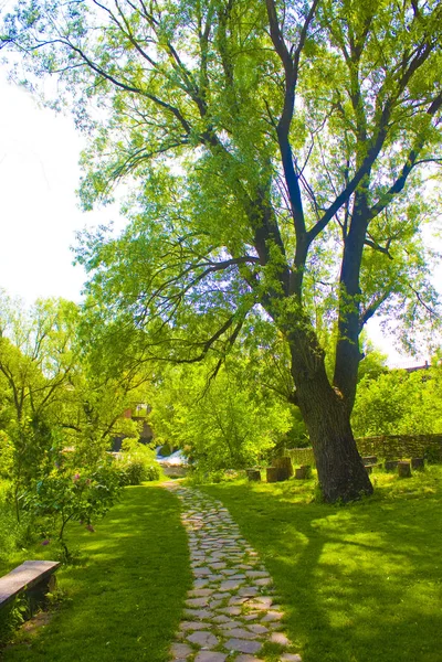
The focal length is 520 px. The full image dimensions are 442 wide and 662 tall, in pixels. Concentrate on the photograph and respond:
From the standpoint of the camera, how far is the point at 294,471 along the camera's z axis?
18234 millimetres

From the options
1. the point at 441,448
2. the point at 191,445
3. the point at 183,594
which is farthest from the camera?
the point at 191,445

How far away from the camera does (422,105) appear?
1112 centimetres

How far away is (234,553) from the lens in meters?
7.20

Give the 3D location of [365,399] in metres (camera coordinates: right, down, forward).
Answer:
(6.09, 2.92, 21.86)

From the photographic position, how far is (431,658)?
3674 mm

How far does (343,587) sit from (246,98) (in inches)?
331

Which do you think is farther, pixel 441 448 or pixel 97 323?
pixel 441 448

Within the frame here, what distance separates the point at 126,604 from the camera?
16.7ft

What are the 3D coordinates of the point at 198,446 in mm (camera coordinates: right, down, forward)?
(-928, 4733, 21203)

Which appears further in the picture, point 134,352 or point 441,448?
point 441,448

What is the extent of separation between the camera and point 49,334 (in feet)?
72.9

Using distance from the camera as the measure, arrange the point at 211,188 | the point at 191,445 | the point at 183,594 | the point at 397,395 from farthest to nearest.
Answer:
the point at 191,445 > the point at 397,395 > the point at 211,188 > the point at 183,594

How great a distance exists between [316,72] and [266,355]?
6.02 meters

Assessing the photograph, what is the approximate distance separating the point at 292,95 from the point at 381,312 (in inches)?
229

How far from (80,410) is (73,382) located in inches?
56.1

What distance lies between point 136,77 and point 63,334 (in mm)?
12869

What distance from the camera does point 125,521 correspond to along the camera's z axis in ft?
34.2

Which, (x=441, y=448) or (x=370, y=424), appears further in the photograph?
(x=370, y=424)

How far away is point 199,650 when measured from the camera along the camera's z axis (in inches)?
155

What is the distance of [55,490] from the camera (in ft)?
20.9

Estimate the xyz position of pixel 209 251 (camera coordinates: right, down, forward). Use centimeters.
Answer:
(-24, -167, 1078)

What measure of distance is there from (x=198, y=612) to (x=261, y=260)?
25.1 ft
